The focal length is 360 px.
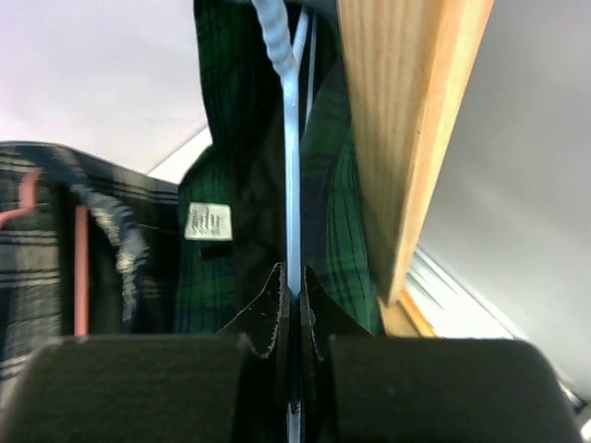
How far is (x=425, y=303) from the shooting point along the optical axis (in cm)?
53.9

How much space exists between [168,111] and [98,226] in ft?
1.459

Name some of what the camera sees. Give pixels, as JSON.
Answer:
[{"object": "white label", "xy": [208, 222]}, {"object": "pale hanger", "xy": [291, 185]}]

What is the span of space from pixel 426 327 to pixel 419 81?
421 millimetres

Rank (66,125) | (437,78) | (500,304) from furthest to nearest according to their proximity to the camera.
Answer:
(66,125)
(500,304)
(437,78)

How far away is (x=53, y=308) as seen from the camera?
23.0 cm

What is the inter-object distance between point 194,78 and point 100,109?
0.541 ft

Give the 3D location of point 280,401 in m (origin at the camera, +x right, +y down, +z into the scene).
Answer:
(-0.003, 0.030, 0.060)

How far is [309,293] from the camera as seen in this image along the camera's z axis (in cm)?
10.8

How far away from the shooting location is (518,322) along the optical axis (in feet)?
1.506

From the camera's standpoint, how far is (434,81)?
9.4 centimetres

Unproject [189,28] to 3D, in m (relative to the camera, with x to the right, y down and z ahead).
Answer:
(-0.171, -0.309, 0.561)

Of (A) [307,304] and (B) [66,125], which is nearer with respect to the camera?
(A) [307,304]

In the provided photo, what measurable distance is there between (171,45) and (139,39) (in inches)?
1.99

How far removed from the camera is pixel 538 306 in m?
0.391

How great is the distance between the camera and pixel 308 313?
0.092 metres

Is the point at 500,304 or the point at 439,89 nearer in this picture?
the point at 439,89

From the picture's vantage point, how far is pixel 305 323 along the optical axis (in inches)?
3.39
